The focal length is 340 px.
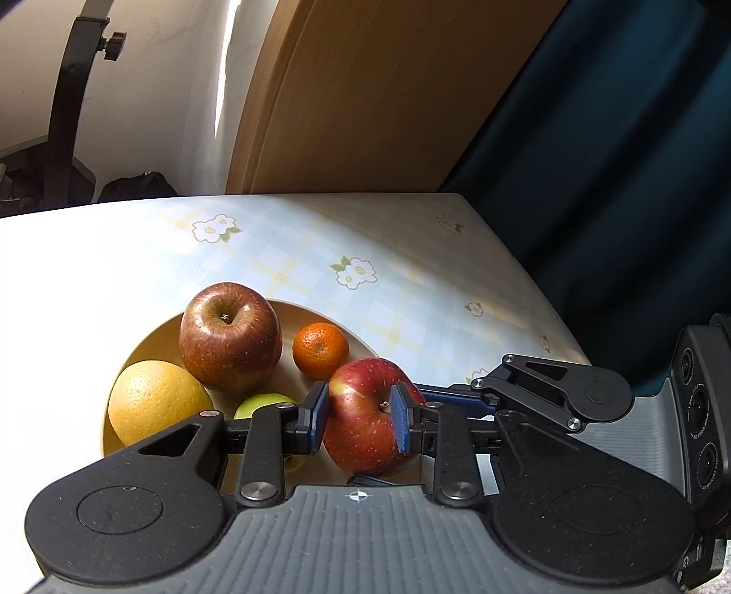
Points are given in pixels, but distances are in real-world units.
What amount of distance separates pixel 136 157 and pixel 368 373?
3.313 feet

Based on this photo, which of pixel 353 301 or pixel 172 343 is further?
pixel 353 301

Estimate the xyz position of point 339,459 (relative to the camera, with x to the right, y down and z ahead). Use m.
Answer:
(-0.011, 0.072, 0.153)

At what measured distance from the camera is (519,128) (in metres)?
0.44

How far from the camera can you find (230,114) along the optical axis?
40.5cm

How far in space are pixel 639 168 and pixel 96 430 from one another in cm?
65.3

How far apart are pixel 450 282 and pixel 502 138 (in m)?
0.28

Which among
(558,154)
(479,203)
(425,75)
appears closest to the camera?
(425,75)

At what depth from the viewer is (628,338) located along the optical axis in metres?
0.42

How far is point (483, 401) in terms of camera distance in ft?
0.63

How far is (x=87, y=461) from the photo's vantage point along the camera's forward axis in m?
0.14

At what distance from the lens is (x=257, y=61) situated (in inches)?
11.28

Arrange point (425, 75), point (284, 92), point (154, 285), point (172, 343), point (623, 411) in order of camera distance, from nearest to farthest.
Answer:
point (623, 411), point (172, 343), point (154, 285), point (284, 92), point (425, 75)

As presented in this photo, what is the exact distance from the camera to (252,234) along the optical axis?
0.31 metres

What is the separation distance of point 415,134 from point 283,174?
0.599 feet

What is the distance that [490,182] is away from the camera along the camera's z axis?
0.52m

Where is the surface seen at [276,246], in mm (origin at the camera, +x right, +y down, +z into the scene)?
(-82, -61, 313)

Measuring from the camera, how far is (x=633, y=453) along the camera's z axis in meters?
0.12

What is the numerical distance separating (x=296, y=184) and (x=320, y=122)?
0.284ft

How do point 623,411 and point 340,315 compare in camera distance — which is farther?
point 340,315

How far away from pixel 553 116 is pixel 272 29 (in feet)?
1.35

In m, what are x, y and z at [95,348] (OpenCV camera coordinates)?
(-0.187, 0.026, 0.184)

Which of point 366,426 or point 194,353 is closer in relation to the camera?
point 366,426
